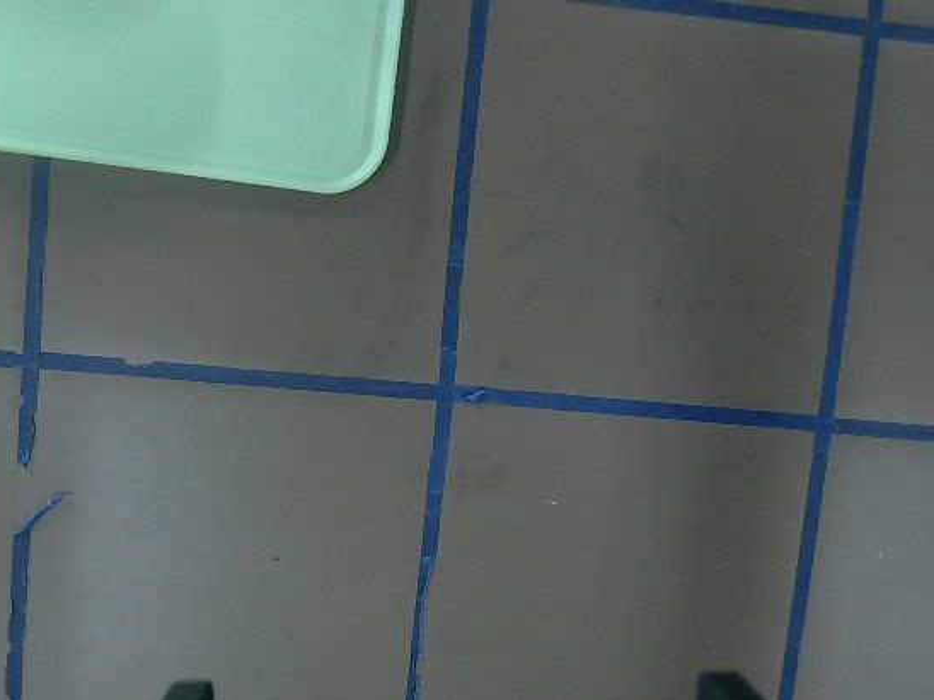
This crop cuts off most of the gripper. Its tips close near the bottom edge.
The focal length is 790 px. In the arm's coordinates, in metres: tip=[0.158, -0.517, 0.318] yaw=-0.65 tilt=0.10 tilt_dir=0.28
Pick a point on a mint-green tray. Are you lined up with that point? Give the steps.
Mint-green tray: at (261, 92)
Where the gripper would land: (387, 493)
Error right in the image: about -0.066 m
Error up in the image: about 0.232 m
Image right, in the arm's axes = (cos(yaw), sin(yaw)) = (cos(-0.65), sin(-0.65)) = (0.796, -0.605)
Image up, in the arm's axes = (-sin(yaw), cos(yaw)) = (0.605, 0.796)
Move = error right * image right + error up * image up = -0.066 * (0.796, -0.605) + 0.232 * (0.605, 0.796) = (0.088, 0.225) m
Goal = tip + move = (0.158, -0.517) + (0.088, 0.225) = (0.246, -0.292) m
Length of the move = sqrt(0.088^2 + 0.225^2) = 0.242 m
Lined up (within 0.02 m)? 0.242 >= 0.02, so no
